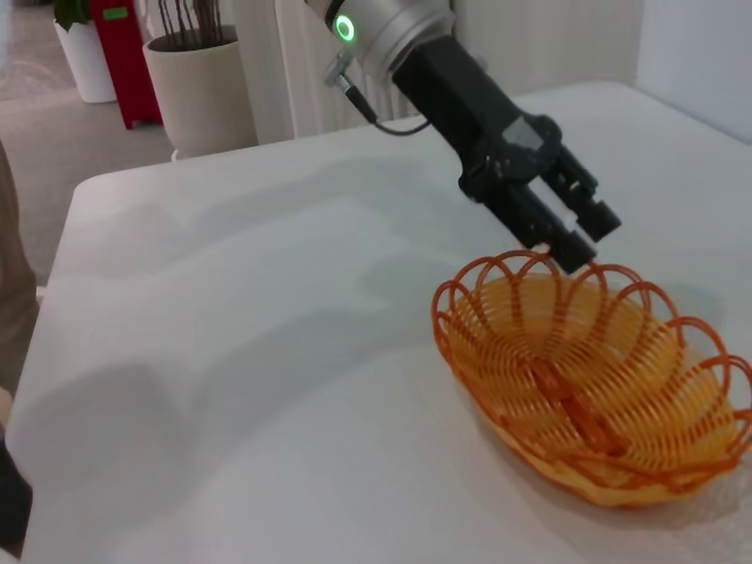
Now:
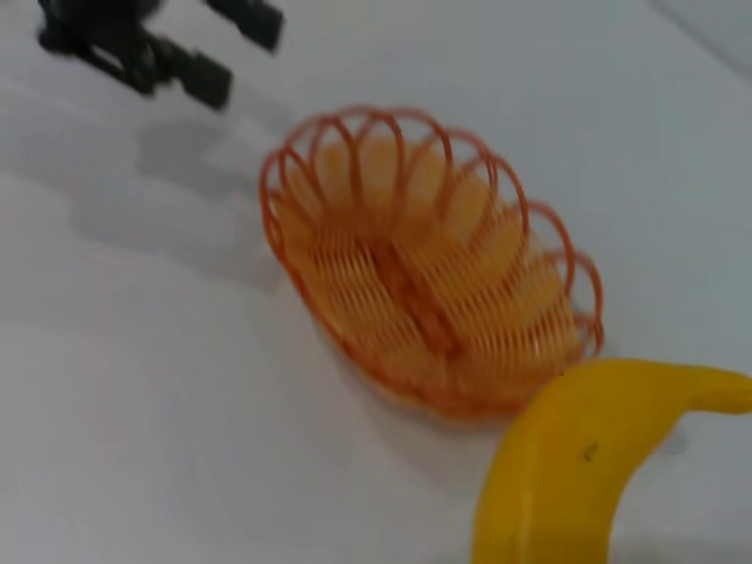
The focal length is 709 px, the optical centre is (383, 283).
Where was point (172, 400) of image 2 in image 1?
[352, 481]
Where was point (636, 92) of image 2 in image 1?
out of view
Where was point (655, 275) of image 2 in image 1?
out of view
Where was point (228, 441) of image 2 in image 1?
[399, 517]
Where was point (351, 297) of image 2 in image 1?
[514, 404]
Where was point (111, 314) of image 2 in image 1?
[307, 415]
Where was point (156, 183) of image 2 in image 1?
[350, 322]
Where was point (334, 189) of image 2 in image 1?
[498, 317]
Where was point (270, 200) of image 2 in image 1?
[440, 318]
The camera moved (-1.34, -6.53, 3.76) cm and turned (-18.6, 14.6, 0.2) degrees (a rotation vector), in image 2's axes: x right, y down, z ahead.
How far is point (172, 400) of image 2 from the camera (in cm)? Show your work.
Same point in image 1: (352, 481)
Lens distortion: small
Corrected for the turn = (352, 481) rotated by (18.6, -14.6, -0.2) degrees = (168, 248)
Disparity in y = 248 - 400 = -152 px
Pixels from centre = 248 - 283 = -35 px
Depth = (focal length * move down - pixels from centre * move ahead) / disparity = (709 * (-6.53) - (-35) * 3.76) / (-152) = (-4629.77 - (-131.6)) / (-152) = -4498.17 / (-152) = 29.6 cm
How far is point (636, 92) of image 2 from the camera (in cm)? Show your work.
Same point in image 1: out of view, so can't triangulate
Depth by eye ~ 45.8 cm
